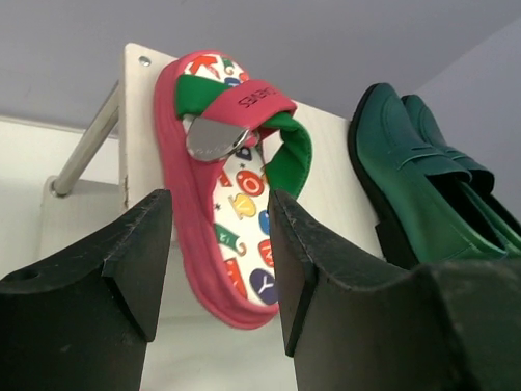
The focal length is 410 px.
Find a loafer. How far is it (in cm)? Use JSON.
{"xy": [432, 223], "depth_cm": 41.7}
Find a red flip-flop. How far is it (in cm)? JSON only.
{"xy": [215, 114], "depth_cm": 30.5}
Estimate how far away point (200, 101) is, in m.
0.326
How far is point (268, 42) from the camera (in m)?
0.631
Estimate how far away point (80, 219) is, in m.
0.569
